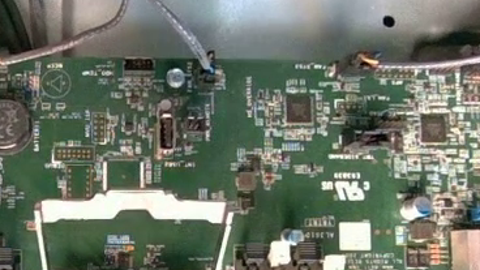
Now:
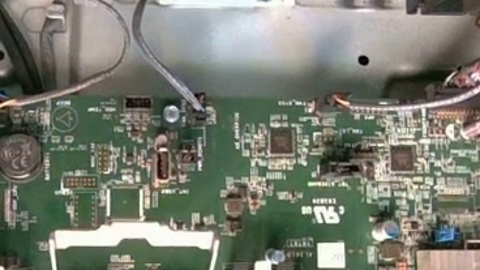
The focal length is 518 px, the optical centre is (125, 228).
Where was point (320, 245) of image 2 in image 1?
[342, 225]
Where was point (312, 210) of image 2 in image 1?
[333, 186]
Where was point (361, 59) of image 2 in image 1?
[387, 20]
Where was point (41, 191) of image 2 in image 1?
[29, 163]
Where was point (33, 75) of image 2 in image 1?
[21, 36]
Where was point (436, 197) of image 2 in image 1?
[472, 172]
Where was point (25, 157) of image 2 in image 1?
[11, 124]
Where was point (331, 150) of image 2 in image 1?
[355, 119]
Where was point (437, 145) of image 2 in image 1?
[473, 114]
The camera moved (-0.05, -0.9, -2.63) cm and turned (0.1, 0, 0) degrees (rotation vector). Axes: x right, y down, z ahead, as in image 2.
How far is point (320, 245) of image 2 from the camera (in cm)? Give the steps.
In image 1: (342, 225)
Lens distortion: small
Corrected for the turn = (342, 225) rotated by (-0.1, 0, 0) degrees = (342, 226)
Disparity in x = 342 - 320 = 22 px
Pixels from centre = 342 - 125 = 217 px
Depth = (focal length * move right - pixels from centre * move ahead) / disparity = (518 * (-0.05) - 217 * (-2.63)) / 22 = (-25.9 - (-570.71)) / 22 = 544.81 / 22 = 24.8 cm
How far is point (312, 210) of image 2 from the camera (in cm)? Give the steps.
In image 1: (333, 186)
Lens distortion: small
Corrected for the turn = (333, 186) rotated by (-0.1, 0, 0) degrees = (333, 187)
Disparity in y = 187 - 210 = -23 px
Pixels from centre = 187 - 228 = -41 px
Depth = (focal length * move down - pixels from centre * move ahead) / disparity = (518 * (-0.9) - (-41) * (-2.63)) / (-23) = (-466.2 - 107.83) / (-23) = -574.03 / (-23) = 25.0 cm
